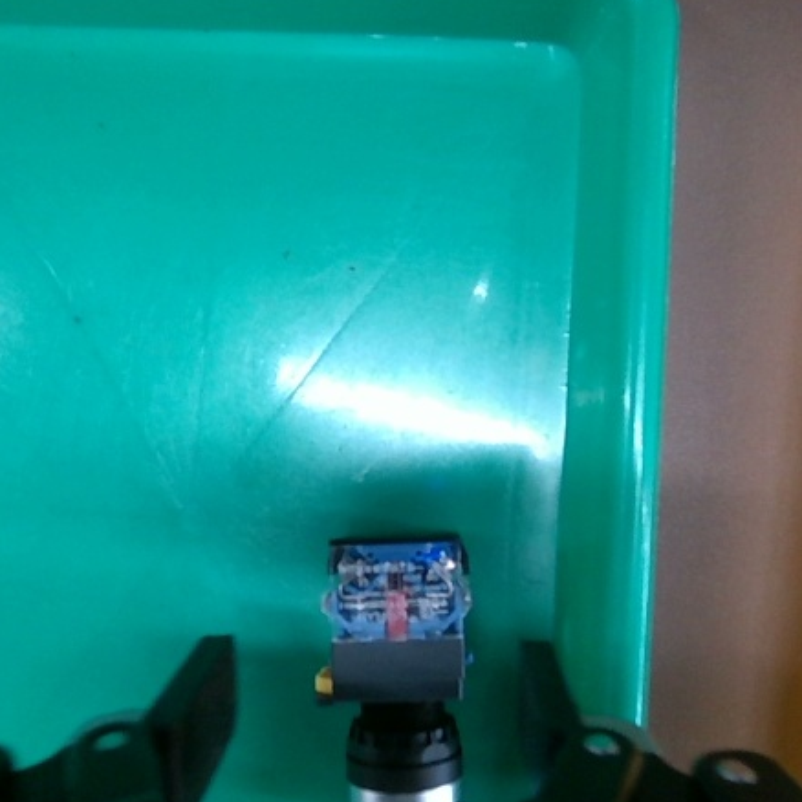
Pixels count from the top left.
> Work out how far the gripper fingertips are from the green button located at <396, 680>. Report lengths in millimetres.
11 mm.
